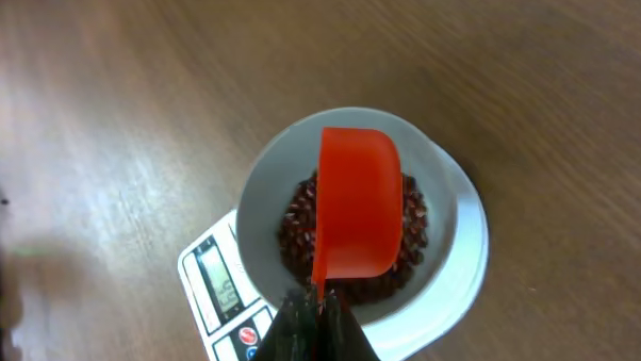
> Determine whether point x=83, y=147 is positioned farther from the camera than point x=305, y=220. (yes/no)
yes
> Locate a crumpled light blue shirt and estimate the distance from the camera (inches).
no crumpled light blue shirt in view
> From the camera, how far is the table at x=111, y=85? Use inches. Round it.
17 in
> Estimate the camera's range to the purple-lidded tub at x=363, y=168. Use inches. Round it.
purple-lidded tub not visible
